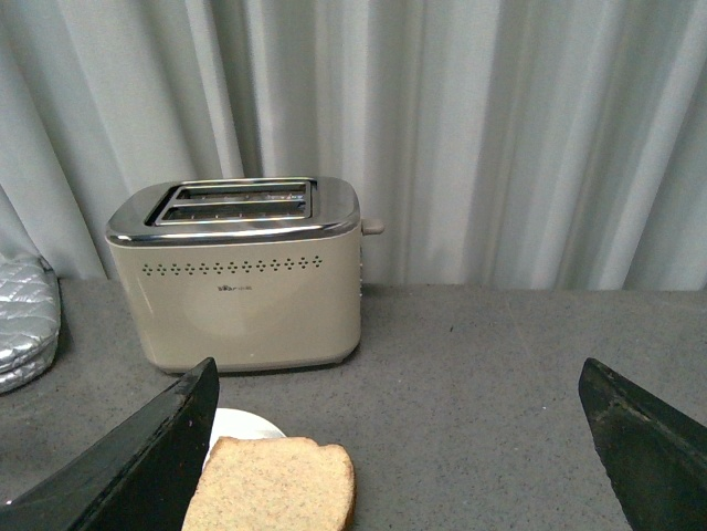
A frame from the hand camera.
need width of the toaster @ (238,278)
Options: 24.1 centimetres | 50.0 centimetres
24.1 centimetres

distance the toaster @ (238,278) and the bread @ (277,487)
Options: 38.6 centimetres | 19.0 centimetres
19.0 centimetres

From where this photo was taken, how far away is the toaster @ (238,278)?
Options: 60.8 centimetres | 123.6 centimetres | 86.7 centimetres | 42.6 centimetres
42.6 centimetres

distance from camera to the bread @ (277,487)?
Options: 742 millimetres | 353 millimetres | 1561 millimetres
353 millimetres

